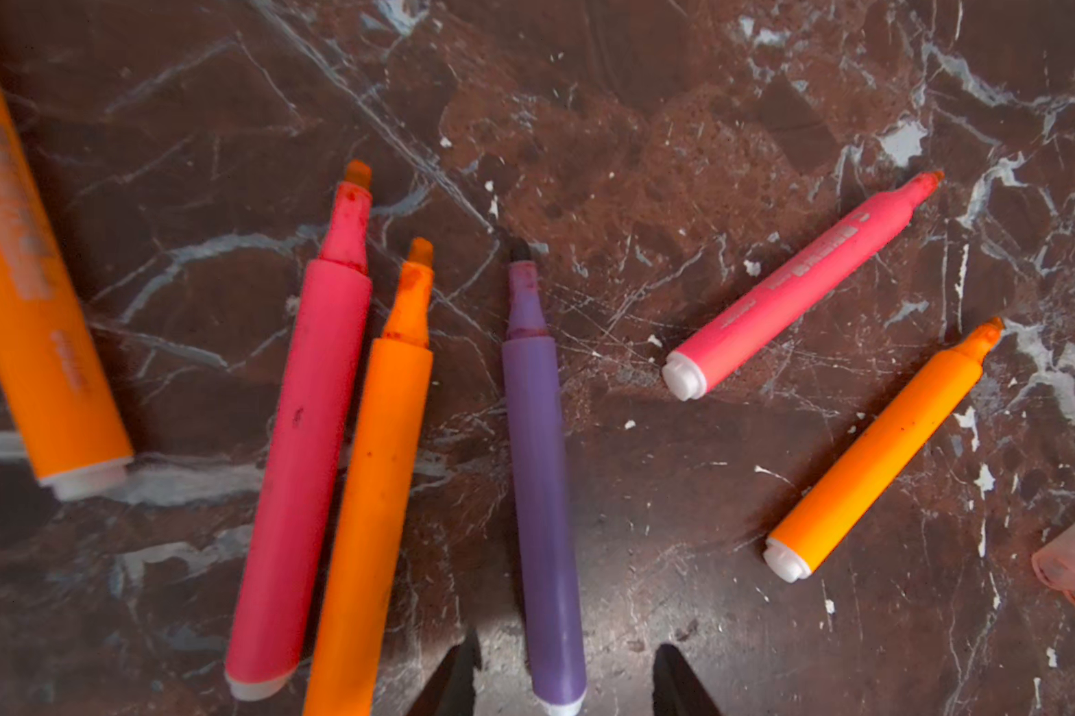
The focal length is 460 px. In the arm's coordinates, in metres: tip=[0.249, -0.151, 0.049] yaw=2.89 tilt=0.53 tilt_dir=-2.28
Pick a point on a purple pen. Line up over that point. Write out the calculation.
Purple pen: pixel (554, 640)
Where the gripper would land: (529, 610)
Offset right in the picture ≈ 0.006 m
Offset up in the picture ≈ -0.008 m
Picture right, in the arm's axes = (cos(yaw), sin(yaw)) = (cos(2.89), sin(2.89)) = (-0.969, 0.249)
Picture up, in the arm's axes = (-sin(yaw), cos(yaw)) = (-0.249, -0.969)
Move = offset right · picture right + offset up · picture up = 0.006 · (-0.969, 0.249) + (-0.008) · (-0.249, -0.969) = (-0.004, 0.009) m
Goal = tip + move = (0.249, -0.151) + (-0.004, 0.009) = (0.245, -0.142) m
Distance to move = √((-0.004)² + 0.009²) = 0.010 m
Already lined up (within 0.02 m)? 0.010 < 0.02, so yes
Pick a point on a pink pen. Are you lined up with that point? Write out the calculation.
Pink pen: pixel (728, 340)
Where the gripper would land: (529, 610)
Offset right in the picture ≈ 0.058 m
Offset up in the picture ≈ 0.070 m
Picture right, in the arm's axes = (cos(yaw), sin(yaw)) = (cos(2.89), sin(2.89)) = (-0.969, 0.249)
Picture up, in the arm's axes = (-sin(yaw), cos(yaw)) = (-0.249, -0.969)
Move = offset right · picture right + offset up · picture up = 0.058 · (-0.969, 0.249) + 0.070 · (-0.249, -0.969) = (-0.074, -0.053) m
Goal = tip + move = (0.249, -0.151) + (-0.074, -0.053) = (0.175, -0.204) m
Distance to move = √((-0.074)² + (-0.053)²) = 0.091 m
Lined up (within 0.02 m)? 0.091 ≥ 0.02, so no
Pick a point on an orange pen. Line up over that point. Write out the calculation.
Orange pen: pixel (367, 540)
Where the gripper would land: (529, 610)
Offset right in the picture ≈ -0.041 m
Offset up in the picture ≈ 0.022 m
Picture right, in the arm's axes = (cos(yaw), sin(yaw)) = (cos(2.89), sin(2.89)) = (-0.969, 0.249)
Picture up, in the arm's axes = (-sin(yaw), cos(yaw)) = (-0.249, -0.969)
Move = offset right · picture right + offset up · picture up = -0.041 · (-0.969, 0.249) + 0.022 · (-0.249, -0.969) = (0.034, -0.032) m
Goal = tip + move = (0.249, -0.151) + (0.034, -0.032) = (0.283, -0.183) m
Distance to move = √(0.034² + (-0.032)²) = 0.047 m
Already lined up (within 0.02 m)? 0.047 ≥ 0.02, so no
